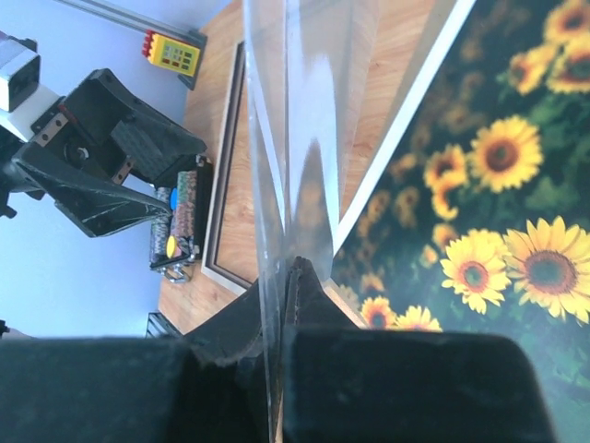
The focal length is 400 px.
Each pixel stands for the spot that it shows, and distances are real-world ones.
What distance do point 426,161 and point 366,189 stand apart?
0.08 m

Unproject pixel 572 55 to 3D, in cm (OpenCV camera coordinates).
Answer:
(18.9, -11.3, 26.3)

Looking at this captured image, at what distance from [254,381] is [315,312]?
0.090 ft

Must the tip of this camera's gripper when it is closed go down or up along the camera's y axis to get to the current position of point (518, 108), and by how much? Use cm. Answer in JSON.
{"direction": "up", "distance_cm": 10.2}

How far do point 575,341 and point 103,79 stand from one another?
1.461 feet

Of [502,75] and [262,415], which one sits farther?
[502,75]

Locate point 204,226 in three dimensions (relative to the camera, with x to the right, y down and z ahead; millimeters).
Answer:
(-175, 10, 766)

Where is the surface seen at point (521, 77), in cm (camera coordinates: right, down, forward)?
(17.0, -10.8, 29.0)

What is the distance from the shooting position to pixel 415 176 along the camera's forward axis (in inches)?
14.36

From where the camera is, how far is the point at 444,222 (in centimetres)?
33.3

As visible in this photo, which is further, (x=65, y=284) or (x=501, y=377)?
(x=65, y=284)

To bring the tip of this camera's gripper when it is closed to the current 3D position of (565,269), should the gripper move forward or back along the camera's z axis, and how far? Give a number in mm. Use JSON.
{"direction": "forward", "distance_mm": 103}

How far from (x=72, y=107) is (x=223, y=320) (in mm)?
364

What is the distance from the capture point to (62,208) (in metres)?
0.34

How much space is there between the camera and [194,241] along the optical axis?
2.472ft

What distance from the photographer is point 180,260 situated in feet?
2.61

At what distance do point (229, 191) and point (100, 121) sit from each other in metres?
0.34

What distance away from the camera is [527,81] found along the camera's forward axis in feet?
0.94

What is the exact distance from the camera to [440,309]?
327 mm

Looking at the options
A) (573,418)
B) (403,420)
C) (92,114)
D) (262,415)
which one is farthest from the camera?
(92,114)

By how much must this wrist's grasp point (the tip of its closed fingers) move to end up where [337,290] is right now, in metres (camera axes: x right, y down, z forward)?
(0.050, 0.058, 0.284)

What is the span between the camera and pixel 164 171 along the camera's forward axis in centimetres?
44.6

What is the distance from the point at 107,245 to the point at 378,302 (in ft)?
2.65

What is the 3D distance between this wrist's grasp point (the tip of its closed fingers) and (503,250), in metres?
0.21

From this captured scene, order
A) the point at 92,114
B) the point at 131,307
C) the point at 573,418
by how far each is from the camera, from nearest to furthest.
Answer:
the point at 573,418 → the point at 92,114 → the point at 131,307

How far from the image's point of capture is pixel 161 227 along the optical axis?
92.4cm

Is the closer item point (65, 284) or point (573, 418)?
point (573, 418)
